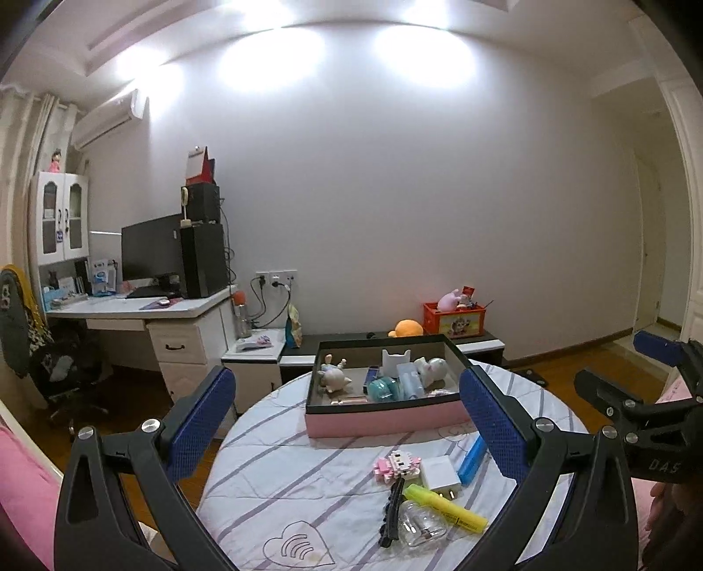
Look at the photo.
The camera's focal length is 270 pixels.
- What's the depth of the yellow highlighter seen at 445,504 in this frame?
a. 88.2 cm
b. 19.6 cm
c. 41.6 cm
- b
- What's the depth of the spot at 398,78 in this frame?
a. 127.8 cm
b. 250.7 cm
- a
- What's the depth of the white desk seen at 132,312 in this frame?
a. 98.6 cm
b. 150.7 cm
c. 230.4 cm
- a
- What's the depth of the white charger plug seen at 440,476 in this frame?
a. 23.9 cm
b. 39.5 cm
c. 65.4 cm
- a
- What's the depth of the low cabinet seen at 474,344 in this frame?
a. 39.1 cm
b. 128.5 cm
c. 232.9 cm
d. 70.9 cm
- b
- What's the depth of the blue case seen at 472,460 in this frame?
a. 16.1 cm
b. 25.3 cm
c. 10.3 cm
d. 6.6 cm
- b
